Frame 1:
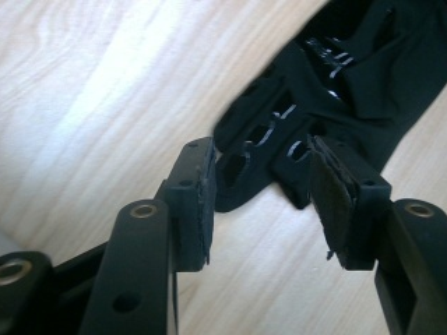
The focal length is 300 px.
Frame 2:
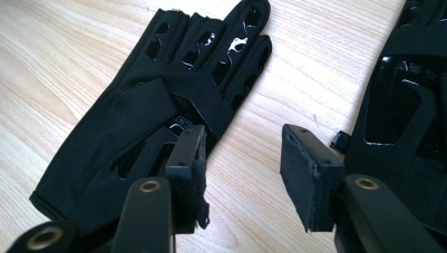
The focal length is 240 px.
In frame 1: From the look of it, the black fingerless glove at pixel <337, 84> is 18 centimetres from the camera.
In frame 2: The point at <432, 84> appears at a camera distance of 15 centimetres.
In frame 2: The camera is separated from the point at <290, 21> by 19 centimetres.
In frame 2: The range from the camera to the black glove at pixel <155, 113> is 17 centimetres.
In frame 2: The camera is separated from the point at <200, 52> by 18 centimetres.
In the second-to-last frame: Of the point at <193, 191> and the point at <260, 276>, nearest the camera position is the point at <193, 191>.
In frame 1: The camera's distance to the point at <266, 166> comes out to 17 centimetres.
